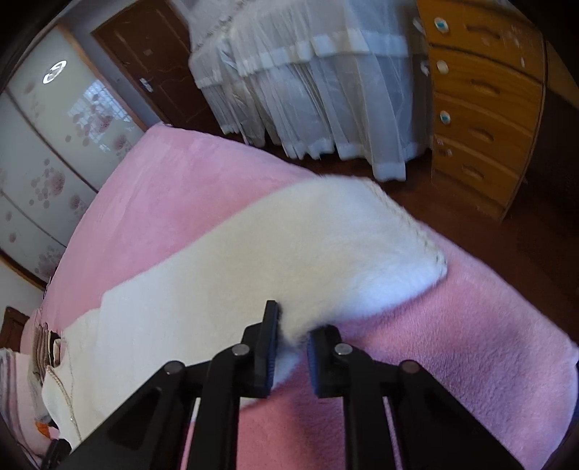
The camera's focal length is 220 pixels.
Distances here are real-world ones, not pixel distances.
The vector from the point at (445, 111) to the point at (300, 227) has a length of 65.9 centimetres.
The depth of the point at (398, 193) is 74.3 centimetres.
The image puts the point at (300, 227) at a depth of 15.3 centimetres.
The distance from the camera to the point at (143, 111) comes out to 146.3 centimetres.
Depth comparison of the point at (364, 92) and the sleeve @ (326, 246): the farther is the point at (364, 92).
